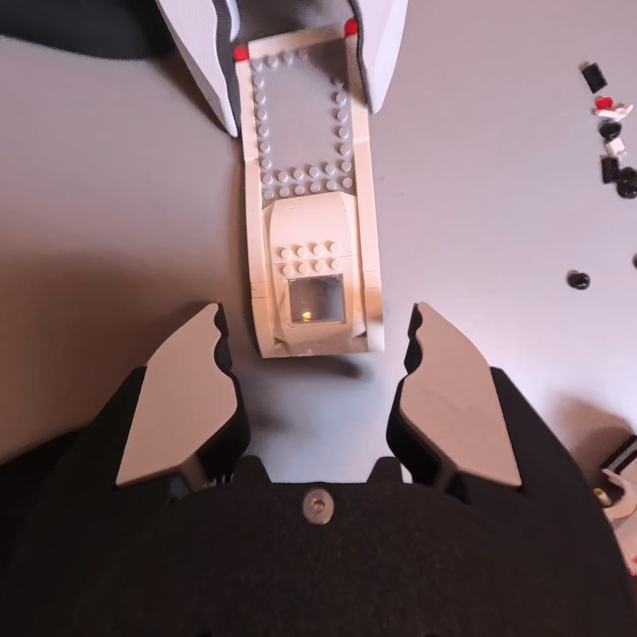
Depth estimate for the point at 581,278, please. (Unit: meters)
approximately 0.17 meters
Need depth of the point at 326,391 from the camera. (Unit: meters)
approximately 0.15 meters
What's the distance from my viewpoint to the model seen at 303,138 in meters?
approximately 0.14 meters
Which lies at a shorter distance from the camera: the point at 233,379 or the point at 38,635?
the point at 38,635
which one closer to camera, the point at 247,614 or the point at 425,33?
the point at 247,614
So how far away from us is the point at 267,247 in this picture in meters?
approximately 0.14 meters
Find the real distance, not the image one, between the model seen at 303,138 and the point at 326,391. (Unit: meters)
approximately 0.14 meters
